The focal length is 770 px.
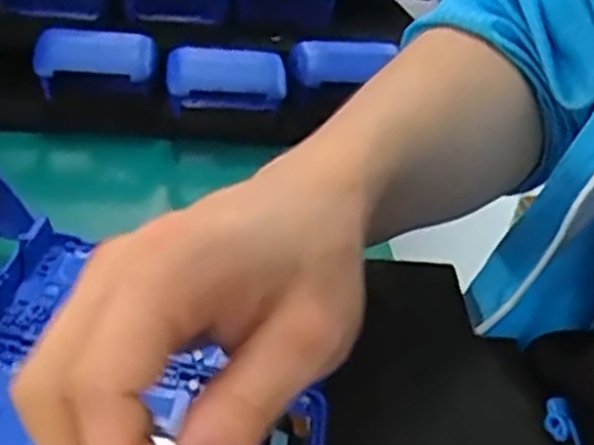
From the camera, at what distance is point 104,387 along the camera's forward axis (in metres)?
0.191

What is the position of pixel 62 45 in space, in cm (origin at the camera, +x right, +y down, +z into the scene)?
(-15.7, -11.8, 51.6)

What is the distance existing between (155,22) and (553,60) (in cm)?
35.3

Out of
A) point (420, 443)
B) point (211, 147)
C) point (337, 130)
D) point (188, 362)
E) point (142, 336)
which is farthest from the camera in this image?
point (211, 147)

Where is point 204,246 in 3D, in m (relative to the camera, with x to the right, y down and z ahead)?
(-0.025, 0.007, 0.206)

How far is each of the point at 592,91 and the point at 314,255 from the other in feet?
0.652

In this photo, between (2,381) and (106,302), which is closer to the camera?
(106,302)

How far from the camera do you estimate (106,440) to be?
0.190 metres

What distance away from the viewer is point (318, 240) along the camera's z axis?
0.765 feet

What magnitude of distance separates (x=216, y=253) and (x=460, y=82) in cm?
18.5

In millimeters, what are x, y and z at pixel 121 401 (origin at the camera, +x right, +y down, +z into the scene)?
(-45, 46, 191)

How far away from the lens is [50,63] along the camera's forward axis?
1.692ft

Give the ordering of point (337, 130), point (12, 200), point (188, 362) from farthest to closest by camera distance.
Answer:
1. point (12, 200)
2. point (337, 130)
3. point (188, 362)

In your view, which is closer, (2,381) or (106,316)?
(106,316)

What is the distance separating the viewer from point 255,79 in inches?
21.01

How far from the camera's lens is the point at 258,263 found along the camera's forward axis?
21.4 centimetres

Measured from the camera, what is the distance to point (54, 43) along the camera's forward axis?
51.5 cm

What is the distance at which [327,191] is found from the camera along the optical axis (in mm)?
264

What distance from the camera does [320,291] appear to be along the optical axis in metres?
0.226

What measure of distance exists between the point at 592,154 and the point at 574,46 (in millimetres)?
65

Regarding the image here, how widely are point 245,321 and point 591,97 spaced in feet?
0.727

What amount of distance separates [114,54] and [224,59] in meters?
0.074
